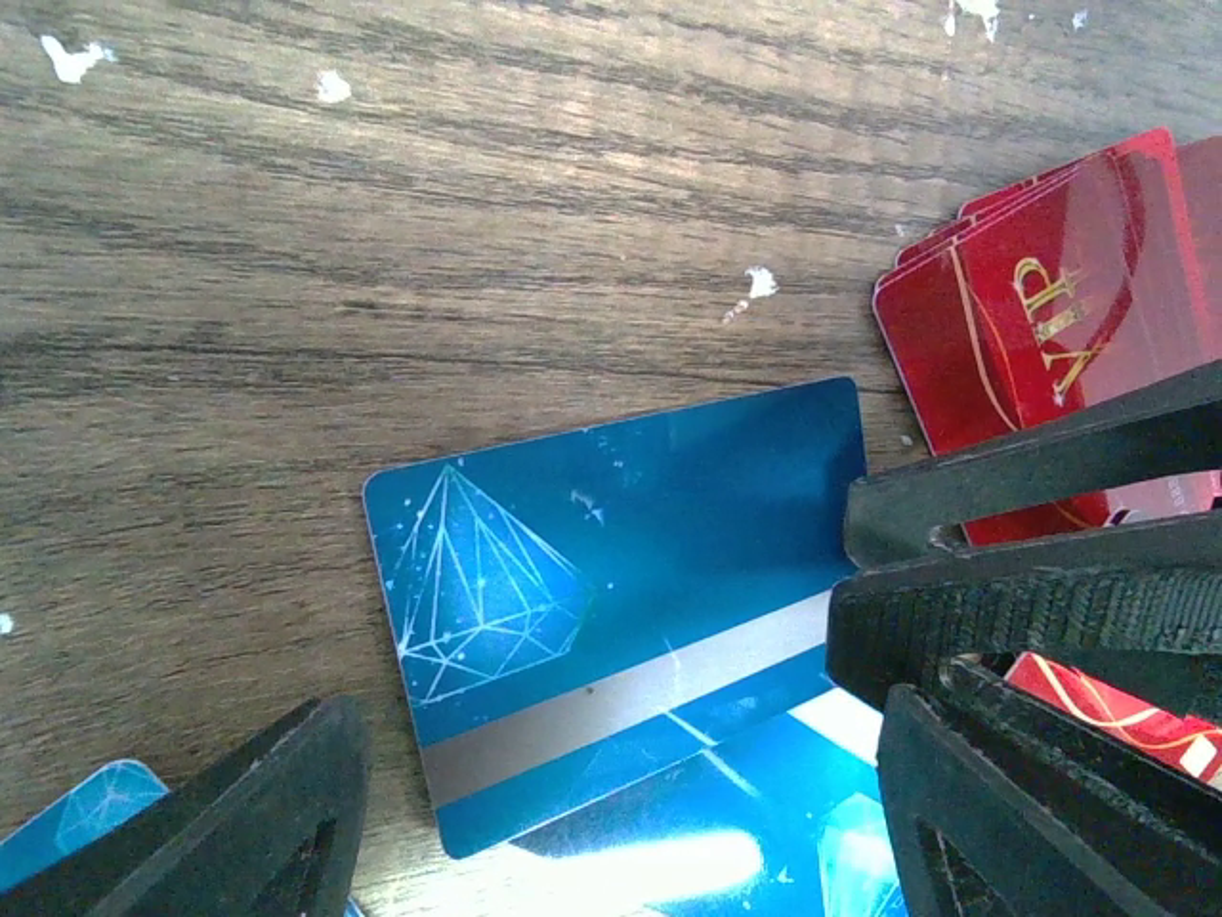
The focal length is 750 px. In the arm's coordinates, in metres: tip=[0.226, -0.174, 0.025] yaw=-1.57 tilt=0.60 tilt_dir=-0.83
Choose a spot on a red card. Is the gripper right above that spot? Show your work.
Red card: pixel (1186, 744)
Going straight down, the gripper lands at: (574, 698)
Error right in the image ~ 0.152 m
Error up in the image ~ -0.035 m
Image right, in the arm's axes = (cos(yaw), sin(yaw)) = (cos(-1.57), sin(-1.57)) = (0.001, -1.000)
Image up, in the arm's axes = (-sin(yaw), cos(yaw)) = (1.000, 0.001)
Move = error right * image right + error up * image up = 0.152 * (0.001, -1.000) + (-0.035) * (1.000, 0.001) = (-0.035, -0.152) m
Goal = tip + move = (0.226, -0.174) + (-0.035, -0.152) = (0.191, -0.326) m
Distance to move = sqrt((-0.035)**2 + (-0.152)**2) = 0.156 m
Lined up (within 0.02 m)? 0.156 >= 0.02, so no
